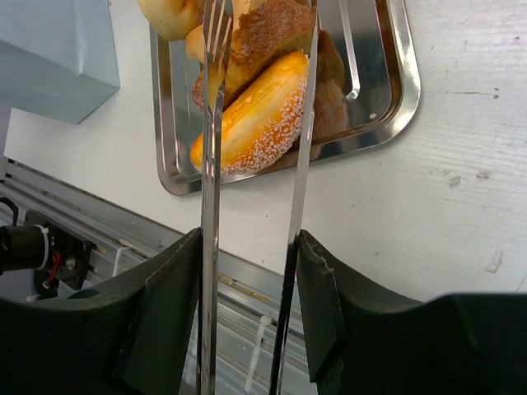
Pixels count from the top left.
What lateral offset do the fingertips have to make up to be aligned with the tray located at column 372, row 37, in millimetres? Right by 85 mm
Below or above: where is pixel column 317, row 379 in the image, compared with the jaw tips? Below
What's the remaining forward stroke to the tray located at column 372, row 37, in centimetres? Around 16.1 cm
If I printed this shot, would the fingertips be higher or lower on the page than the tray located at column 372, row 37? Lower
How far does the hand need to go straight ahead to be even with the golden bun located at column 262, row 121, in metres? Around 0.100 m
